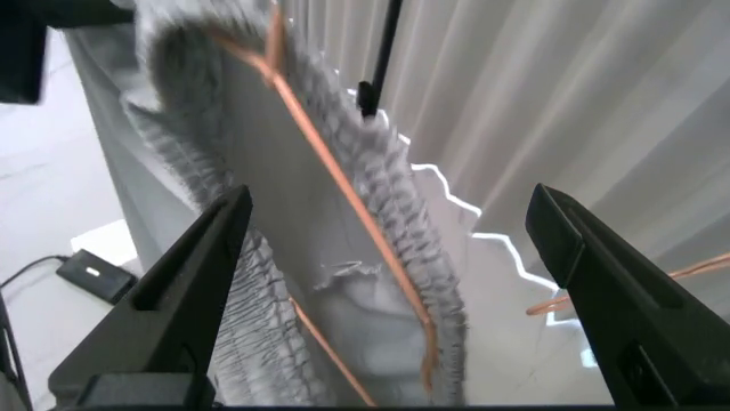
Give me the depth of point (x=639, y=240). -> 98.5 centimeters
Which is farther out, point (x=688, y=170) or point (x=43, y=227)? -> Point (x=43, y=227)
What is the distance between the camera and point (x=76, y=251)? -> 112.0 centimeters
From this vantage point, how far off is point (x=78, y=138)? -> 140.7 centimeters
